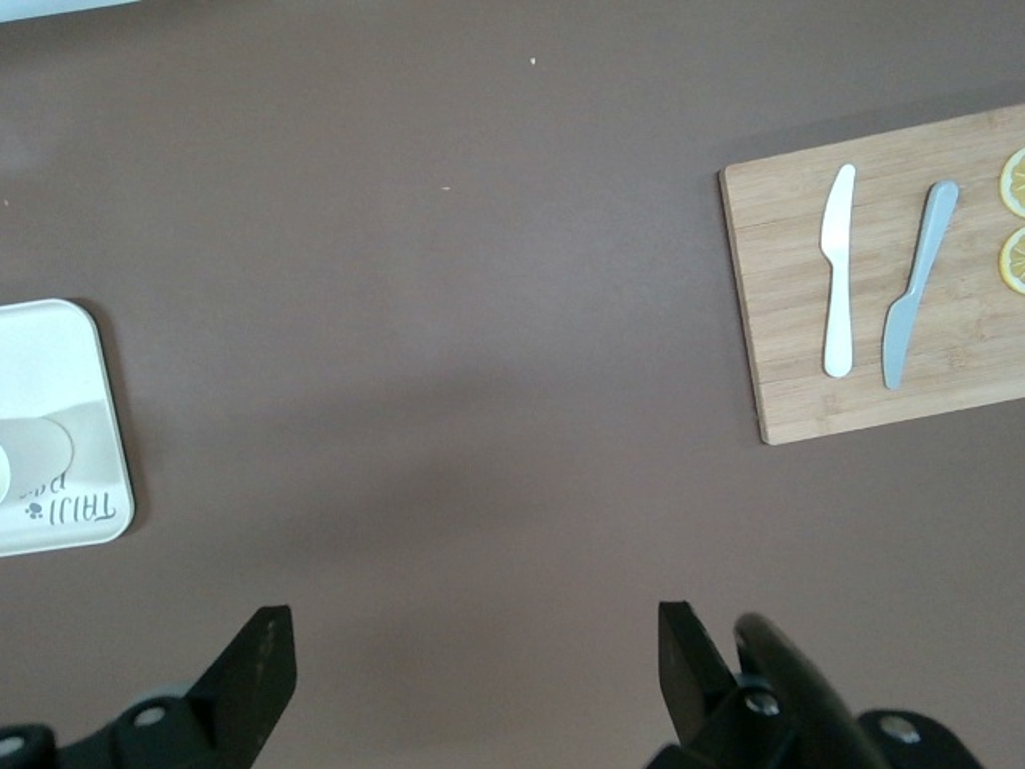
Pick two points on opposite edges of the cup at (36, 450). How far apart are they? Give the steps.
Physical span ≈ 6.2 cm
Edge pixels: (36, 418), (36, 491)
Span in the image = 491 - 418 = 73 px
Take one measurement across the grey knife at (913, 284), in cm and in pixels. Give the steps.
Physical span ≈ 16.8 cm
Edge pixels: (884, 380), (945, 181)
Span in the image = sqrt((945 - 884)^2 + (380 - 181)^2) = 208 px
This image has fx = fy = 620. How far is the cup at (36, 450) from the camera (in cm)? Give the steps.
Depth = focal length * physical span / span in the image = 620 * 6.2 / 73 = 52.7 cm
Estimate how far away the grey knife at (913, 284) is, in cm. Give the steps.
Depth = focal length * physical span / span in the image = 620 * 16.8 / 208 = 50.1 cm
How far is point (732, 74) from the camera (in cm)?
51.2
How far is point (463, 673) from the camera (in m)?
0.572
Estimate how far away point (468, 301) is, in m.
0.537
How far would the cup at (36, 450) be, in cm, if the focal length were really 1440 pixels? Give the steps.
Depth = focal length * physical span / span in the image = 1440 * 6.2 / 73 = 122.3 cm
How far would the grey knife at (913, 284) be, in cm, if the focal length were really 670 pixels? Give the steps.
Depth = focal length * physical span / span in the image = 670 * 16.8 / 208 = 54.1 cm
